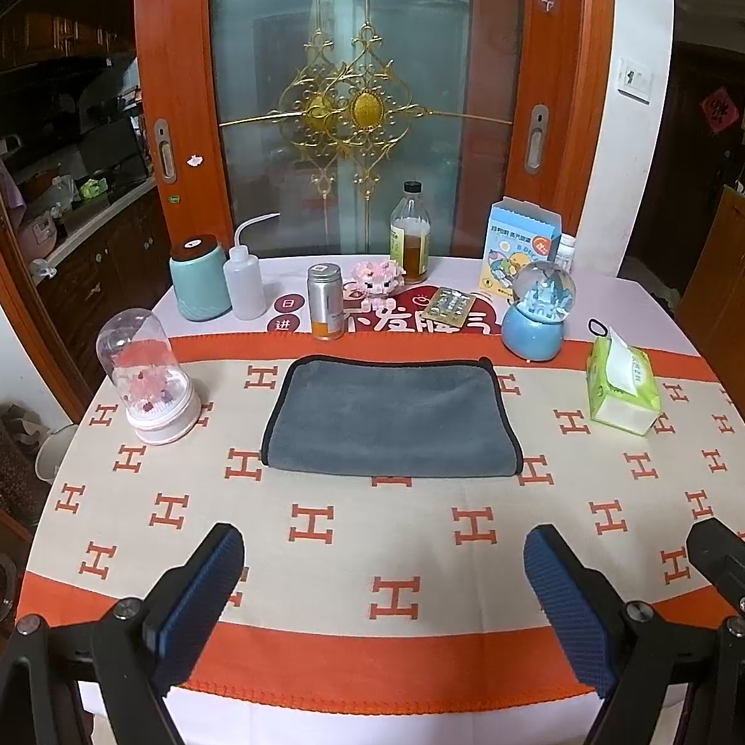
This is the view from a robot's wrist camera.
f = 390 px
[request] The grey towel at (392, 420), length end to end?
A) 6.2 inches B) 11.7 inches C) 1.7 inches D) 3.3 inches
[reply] B) 11.7 inches
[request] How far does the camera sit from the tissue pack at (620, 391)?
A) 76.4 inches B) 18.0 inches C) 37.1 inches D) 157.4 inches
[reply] B) 18.0 inches
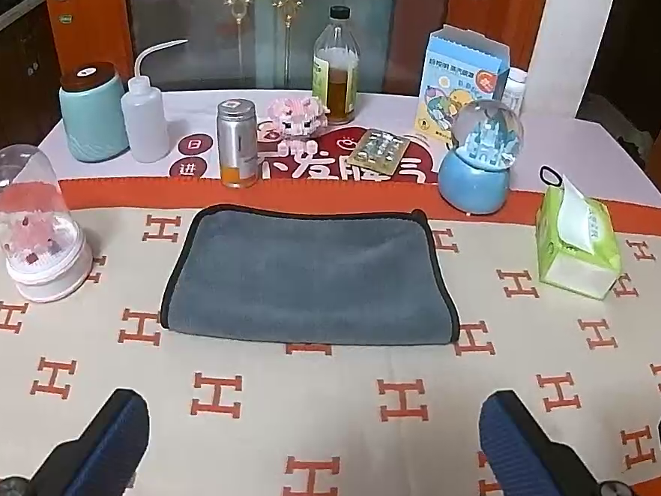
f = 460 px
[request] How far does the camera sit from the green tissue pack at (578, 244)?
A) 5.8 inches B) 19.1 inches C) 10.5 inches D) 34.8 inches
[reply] B) 19.1 inches
